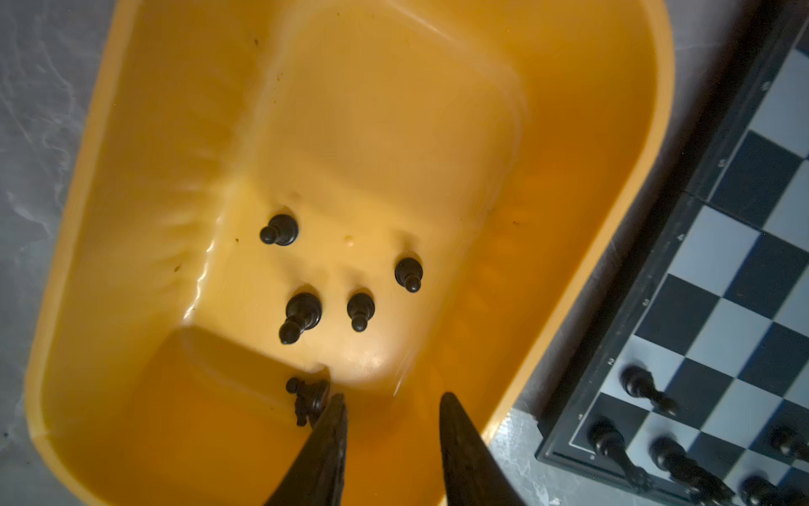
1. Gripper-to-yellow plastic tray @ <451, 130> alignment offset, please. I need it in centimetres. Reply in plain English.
3.2 cm to the right and 7.2 cm up should do it.
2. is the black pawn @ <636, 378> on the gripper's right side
Yes
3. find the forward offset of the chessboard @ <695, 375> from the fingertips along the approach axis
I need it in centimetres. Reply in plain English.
Still 5.1 cm.
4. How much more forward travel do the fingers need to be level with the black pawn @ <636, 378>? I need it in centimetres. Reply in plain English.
About 4.6 cm.
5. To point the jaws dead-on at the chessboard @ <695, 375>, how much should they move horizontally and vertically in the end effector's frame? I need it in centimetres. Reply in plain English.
Aligning the claw with the chessboard @ <695, 375> in the gripper's frame takes 17.4 cm to the right and 4.6 cm down.
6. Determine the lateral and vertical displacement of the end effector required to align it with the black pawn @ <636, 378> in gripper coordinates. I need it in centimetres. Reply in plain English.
The alignment correction needed for the black pawn @ <636, 378> in the gripper's frame is 13.4 cm to the right and 4.2 cm down.
